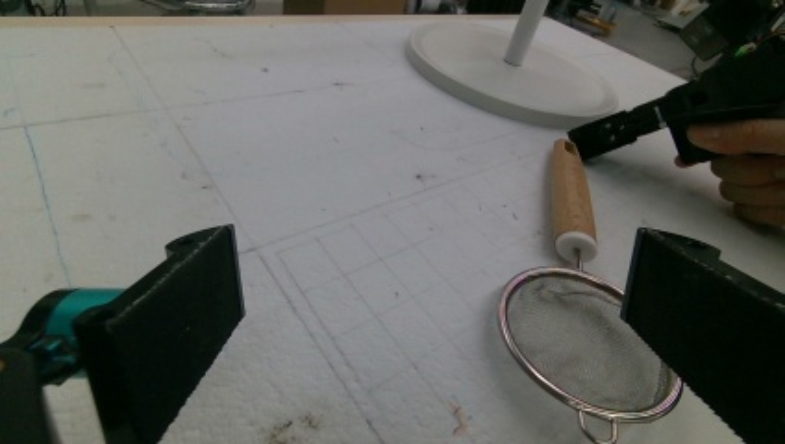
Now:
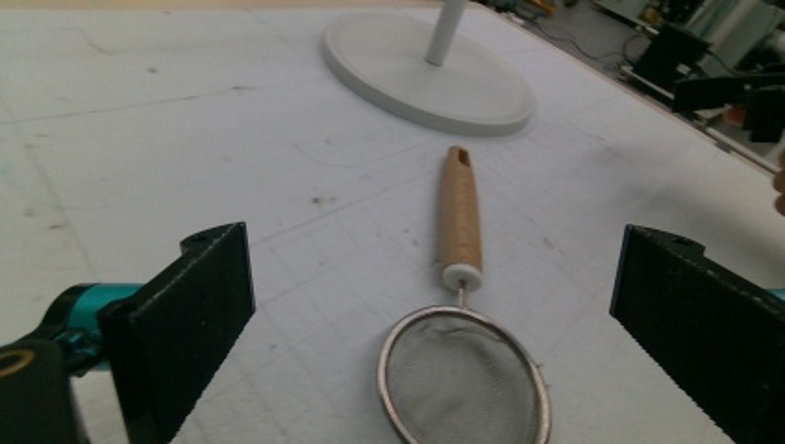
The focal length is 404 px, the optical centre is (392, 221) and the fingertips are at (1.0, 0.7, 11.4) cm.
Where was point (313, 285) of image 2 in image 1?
[426, 246]
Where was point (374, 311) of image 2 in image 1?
[485, 272]
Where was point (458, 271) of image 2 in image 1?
[573, 239]
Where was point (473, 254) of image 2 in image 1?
[586, 224]
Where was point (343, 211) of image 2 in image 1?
[444, 187]
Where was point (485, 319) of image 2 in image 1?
[600, 280]
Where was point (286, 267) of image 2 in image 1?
[399, 229]
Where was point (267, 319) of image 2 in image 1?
[388, 271]
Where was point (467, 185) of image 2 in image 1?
[576, 169]
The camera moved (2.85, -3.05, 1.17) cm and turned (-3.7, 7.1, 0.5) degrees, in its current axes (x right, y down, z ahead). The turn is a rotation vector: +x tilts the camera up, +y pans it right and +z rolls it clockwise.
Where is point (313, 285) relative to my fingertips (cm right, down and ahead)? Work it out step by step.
Same point in image 1: (426, 246)
Lens distortion: small
Without the rotation = (426, 246) rotated by (3.7, -7.1, -0.5) degrees = (376, 220)
Parallax in y = 220 - 285 = -65 px
Pixels from centre = 220 - 221 = -1 px
Depth = (focal length · move down - pixels from centre · move ahead) / parallax = (404 · (-3.05) - (-1) · 1.17) / (-65) = (-1232.2 - (-1.17)) / (-65) = -1231.03 / (-65) = 18.9 cm
Right of the camera = (x - centre x) · depth / focal length = (313 - 392) · 18.9 / 404 = -3.7 cm
Down from the camera = (y - centre y) · depth / focal length = (285 - 221) · 18.9 / 404 = 3.0 cm
Offset = (right, down, depth) - fingertips = (-3.7, 3.0, 18.9) - (1.0, 0.7, 11.4) = (-4.7, 2.3, 7.5) cm
Would closing now pinch that exact spot? no
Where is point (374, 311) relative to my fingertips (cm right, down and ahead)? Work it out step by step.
Same point in image 1: (485, 272)
Lens distortion: small
Without the rotation = (485, 272) rotated by (3.7, -7.1, -0.5) degrees = (433, 244)
Parallax in y = 244 - 311 = -67 px
Pixels from centre = 244 - 221 = 23 px
Depth = (focal length · move down - pixels from centre · move ahead) / parallax = (404 · (-3.05) - 23 · 1.17) / (-67) = (-1232.2 - 26.91) / (-67) = -1259.11 / (-67) = 18.8 cm
Right of the camera = (x - centre x) · depth / focal length = (374 - 392) · 18.8 / 404 = -0.8 cm
Down from the camera = (y - centre y) · depth / focal length = (311 - 221) · 18.8 / 404 = 4.2 cm
Offset = (right, down, depth) - fingertips = (-0.8, 4.2, 18.8) - (1.0, 0.7, 11.4) = (-1.8, 3.5, 7.4) cm
Would closing now pinch that exact spot? no
